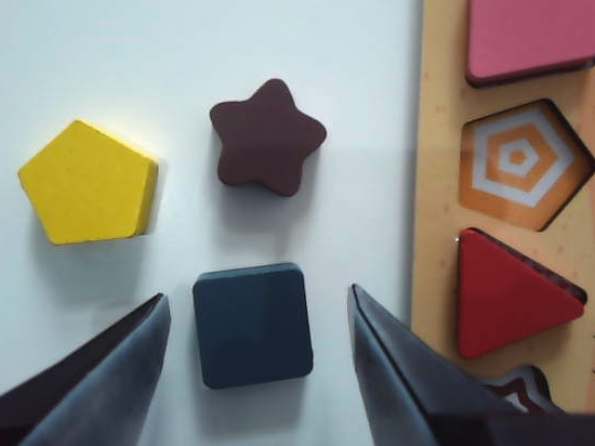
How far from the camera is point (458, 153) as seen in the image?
147mm

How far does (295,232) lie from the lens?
0.498 ft

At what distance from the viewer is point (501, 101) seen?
143mm

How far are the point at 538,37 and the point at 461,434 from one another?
0.110 metres

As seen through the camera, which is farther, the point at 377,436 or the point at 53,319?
the point at 53,319

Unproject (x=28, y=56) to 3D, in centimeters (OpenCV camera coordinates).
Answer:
(-8.1, -5.0, 14.8)

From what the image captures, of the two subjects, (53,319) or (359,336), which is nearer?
(359,336)

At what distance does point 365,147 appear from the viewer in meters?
0.150

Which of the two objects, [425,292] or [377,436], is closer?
[377,436]

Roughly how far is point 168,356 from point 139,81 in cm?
8.5

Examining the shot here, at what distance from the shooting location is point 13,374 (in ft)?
0.497

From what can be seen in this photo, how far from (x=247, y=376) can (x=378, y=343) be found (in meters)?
0.052

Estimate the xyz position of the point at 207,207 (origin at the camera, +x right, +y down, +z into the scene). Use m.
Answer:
(-0.028, -0.005, 0.151)

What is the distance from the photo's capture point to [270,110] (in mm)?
140

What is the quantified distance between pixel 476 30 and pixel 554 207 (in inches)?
2.13

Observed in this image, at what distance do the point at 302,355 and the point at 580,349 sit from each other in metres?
0.078

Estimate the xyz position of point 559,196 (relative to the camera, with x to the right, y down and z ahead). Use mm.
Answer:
(74, -8, 142)

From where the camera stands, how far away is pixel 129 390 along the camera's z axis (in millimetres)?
110

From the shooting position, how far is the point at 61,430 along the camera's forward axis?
8.6cm

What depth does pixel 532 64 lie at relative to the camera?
13.3cm

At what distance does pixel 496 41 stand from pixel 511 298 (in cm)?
7.0
